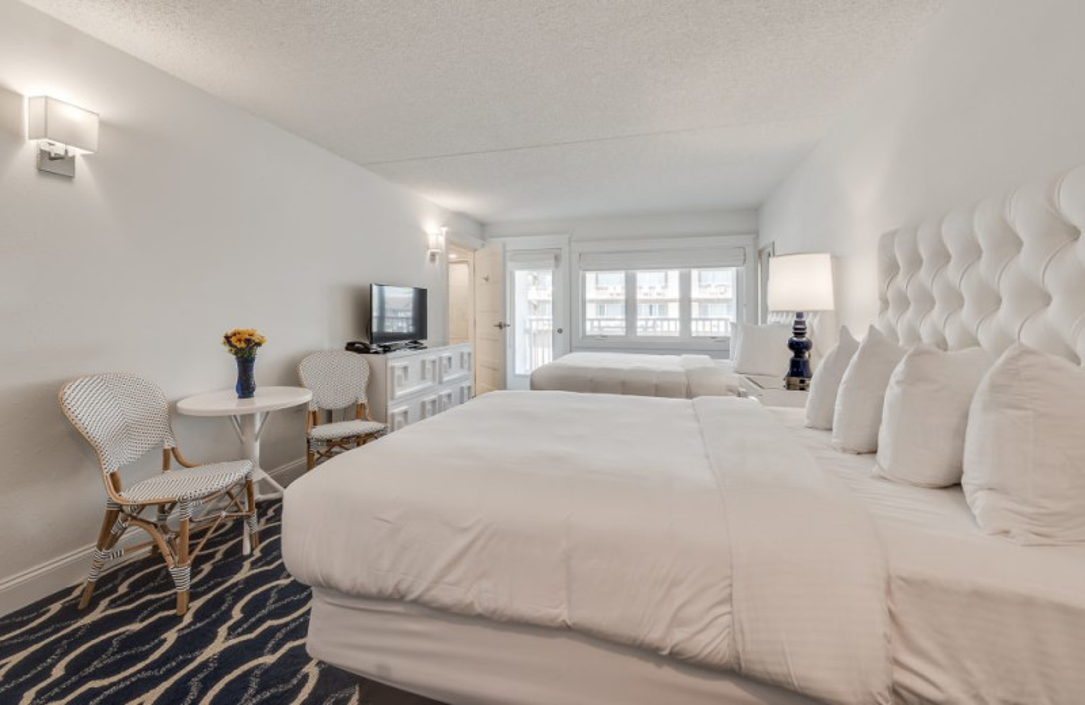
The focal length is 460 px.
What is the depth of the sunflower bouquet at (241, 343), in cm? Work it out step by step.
Edge pixels: (222, 342), (265, 342)
Real size ≈ 23.9 cm
Apparent size = 265 - 222 = 43 px
Distance from the camera = focal length · real size / apparent size = 460 · 23.9 / 43 = 255.7 cm
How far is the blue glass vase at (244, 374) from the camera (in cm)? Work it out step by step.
Edge pixels: (245, 356), (246, 398)
Real size ≈ 24.0 cm
Apparent size = √((246 - 245)² + (398 - 356)²) = 42 px
Distance from the camera = focal length · real size / apparent size = 460 · 24.0 / 42 = 262.9 cm
